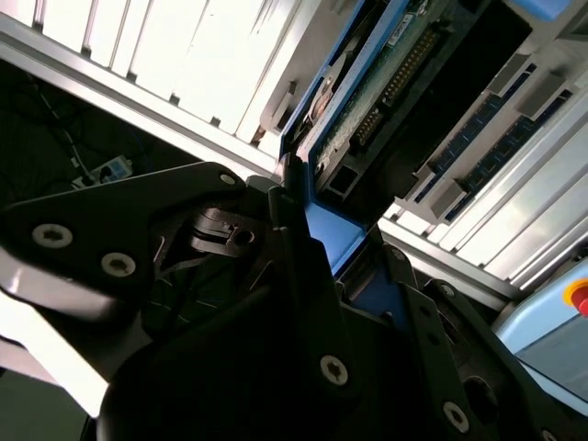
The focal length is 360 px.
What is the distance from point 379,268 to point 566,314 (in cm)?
37.7

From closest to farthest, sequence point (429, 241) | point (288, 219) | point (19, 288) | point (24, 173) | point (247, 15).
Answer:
point (19, 288), point (288, 219), point (247, 15), point (429, 241), point (24, 173)

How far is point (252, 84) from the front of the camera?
0.312 metres

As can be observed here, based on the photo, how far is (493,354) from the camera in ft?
0.328

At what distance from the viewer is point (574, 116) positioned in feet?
1.030

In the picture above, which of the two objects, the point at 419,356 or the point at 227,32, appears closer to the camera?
the point at 419,356

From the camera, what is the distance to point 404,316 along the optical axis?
9.4cm

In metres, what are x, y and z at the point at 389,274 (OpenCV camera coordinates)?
(0.030, 0.018, 0.115)

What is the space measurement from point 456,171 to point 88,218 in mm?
327

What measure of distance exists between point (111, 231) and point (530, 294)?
0.471 metres

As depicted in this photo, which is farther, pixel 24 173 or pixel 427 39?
pixel 24 173

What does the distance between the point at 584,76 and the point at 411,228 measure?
0.192 m

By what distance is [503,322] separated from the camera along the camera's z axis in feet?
1.321

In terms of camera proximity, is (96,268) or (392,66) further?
(392,66)

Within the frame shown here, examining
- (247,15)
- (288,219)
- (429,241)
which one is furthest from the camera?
(429,241)

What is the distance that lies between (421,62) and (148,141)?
1.244 meters

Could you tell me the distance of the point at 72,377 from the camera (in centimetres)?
6.6

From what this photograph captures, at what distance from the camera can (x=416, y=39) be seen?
4.38 inches

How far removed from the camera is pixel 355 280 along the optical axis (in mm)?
130

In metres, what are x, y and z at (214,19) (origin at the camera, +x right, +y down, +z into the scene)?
(-0.062, -0.159, 0.288)

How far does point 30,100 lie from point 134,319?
141.9 cm

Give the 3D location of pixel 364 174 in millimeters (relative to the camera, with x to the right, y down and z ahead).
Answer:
(25, -16, 129)

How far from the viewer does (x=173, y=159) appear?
4.099 ft
